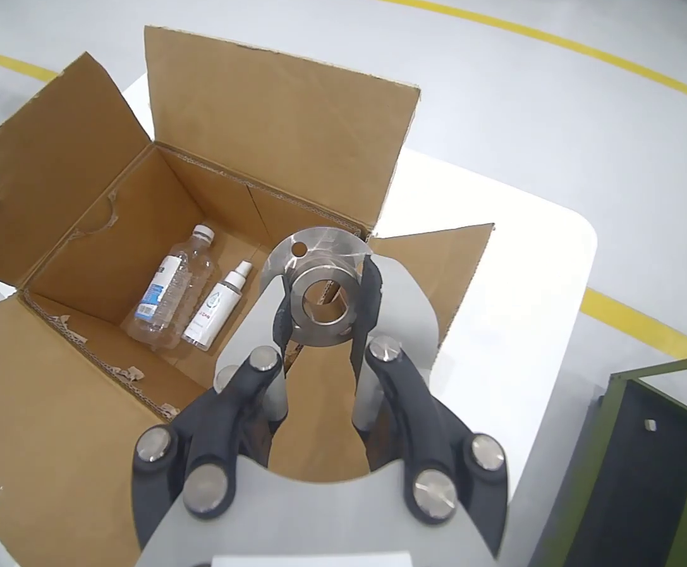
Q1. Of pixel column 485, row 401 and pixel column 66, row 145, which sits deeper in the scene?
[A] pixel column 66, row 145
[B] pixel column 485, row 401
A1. B

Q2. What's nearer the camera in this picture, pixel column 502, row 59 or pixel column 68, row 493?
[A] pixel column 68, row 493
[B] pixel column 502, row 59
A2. A

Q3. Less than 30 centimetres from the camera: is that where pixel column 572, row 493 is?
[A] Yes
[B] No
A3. B

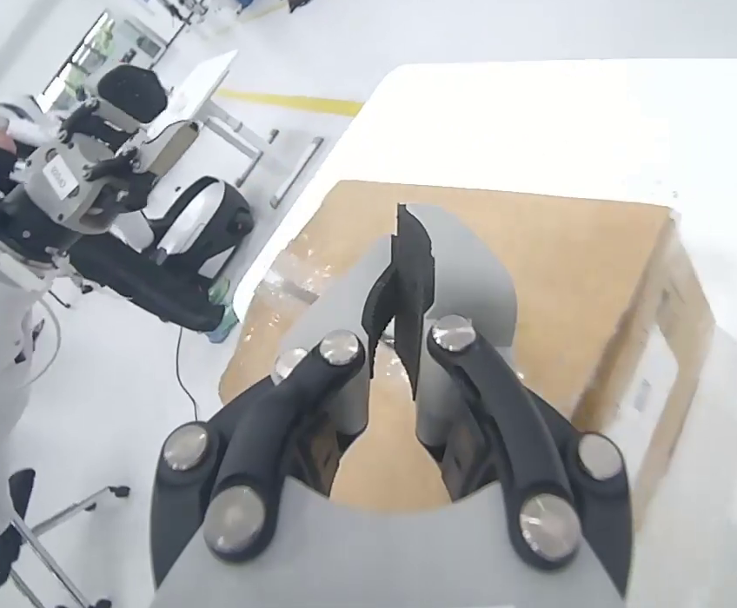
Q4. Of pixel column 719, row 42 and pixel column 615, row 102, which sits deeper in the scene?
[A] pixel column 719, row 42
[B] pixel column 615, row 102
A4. A

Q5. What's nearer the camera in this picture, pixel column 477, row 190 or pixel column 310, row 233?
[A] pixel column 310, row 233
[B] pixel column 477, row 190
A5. B

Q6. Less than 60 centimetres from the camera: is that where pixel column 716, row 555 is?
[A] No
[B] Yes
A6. B

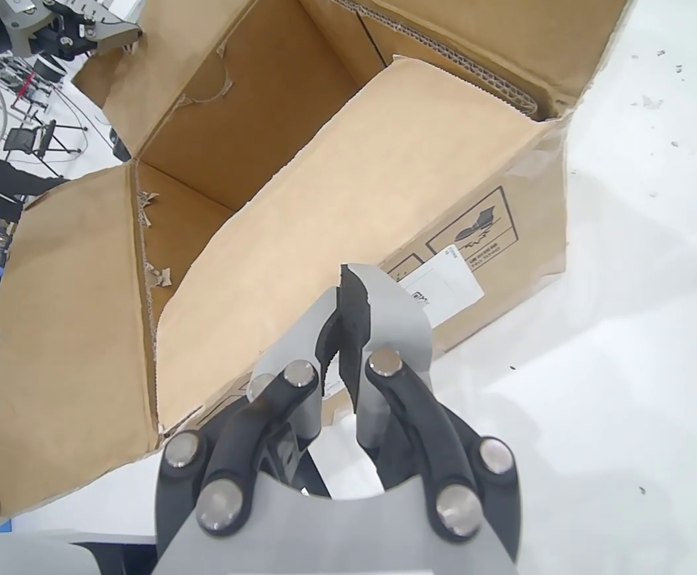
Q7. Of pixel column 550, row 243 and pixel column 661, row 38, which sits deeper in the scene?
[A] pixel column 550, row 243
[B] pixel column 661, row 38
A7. B

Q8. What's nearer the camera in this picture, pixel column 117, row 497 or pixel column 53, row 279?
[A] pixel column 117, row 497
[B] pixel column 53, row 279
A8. B

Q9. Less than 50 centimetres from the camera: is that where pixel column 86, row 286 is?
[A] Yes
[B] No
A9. A

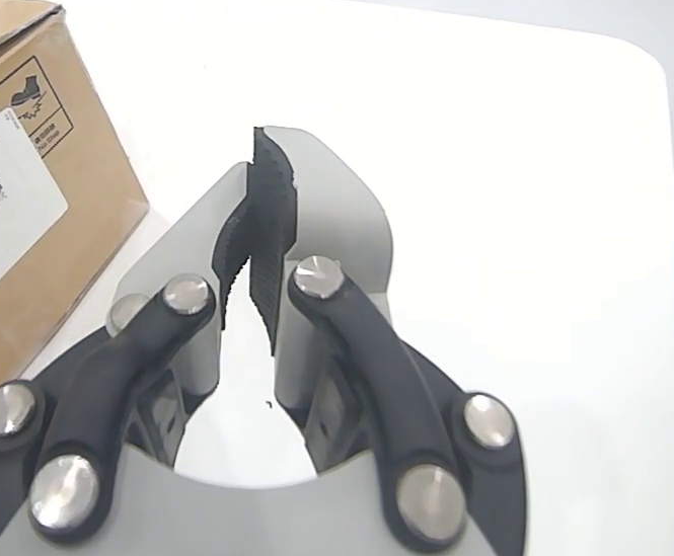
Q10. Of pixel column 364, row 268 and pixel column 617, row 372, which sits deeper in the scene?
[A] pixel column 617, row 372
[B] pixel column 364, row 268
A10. A

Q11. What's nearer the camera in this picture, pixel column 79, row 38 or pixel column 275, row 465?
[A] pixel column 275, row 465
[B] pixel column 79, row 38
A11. A

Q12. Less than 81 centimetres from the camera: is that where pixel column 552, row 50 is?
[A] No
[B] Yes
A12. B

